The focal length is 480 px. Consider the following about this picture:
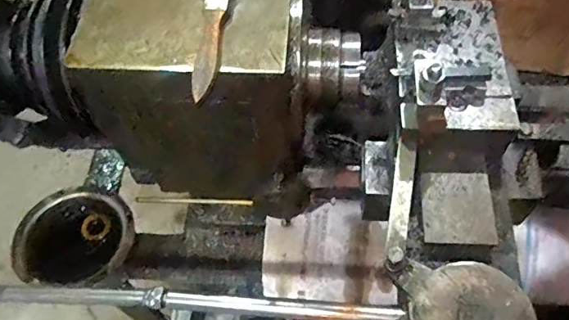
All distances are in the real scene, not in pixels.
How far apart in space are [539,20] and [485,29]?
0.617 feet

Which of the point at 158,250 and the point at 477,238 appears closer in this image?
the point at 477,238

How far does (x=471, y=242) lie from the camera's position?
1.402 ft

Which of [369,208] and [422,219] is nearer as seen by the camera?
[422,219]

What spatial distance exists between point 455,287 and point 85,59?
1.161 ft

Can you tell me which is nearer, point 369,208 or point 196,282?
point 369,208

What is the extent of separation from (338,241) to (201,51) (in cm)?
30.6

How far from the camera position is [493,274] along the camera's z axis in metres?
0.401

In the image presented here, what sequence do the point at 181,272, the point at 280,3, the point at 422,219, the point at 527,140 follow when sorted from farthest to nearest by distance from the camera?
the point at 181,272, the point at 527,140, the point at 422,219, the point at 280,3

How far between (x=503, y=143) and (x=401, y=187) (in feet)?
0.436

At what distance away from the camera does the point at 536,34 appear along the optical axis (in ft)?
2.160

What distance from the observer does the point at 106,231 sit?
24.14 inches

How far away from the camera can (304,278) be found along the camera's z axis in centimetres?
59.3

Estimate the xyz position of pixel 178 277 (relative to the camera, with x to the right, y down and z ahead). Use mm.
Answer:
(-134, 149, 608)

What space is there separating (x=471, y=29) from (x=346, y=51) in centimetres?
16.5

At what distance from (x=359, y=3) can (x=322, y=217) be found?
0.521 metres

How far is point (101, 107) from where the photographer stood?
432 mm

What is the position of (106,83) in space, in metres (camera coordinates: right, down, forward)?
(-0.143, -0.061, 0.395)

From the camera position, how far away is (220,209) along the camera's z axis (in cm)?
61.8

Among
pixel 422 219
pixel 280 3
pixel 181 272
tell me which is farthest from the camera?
pixel 181 272

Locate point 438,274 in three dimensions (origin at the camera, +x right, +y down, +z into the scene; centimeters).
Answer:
(13.4, 10.0, 40.5)

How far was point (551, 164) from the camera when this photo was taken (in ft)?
1.781

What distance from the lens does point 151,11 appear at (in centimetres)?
41.2
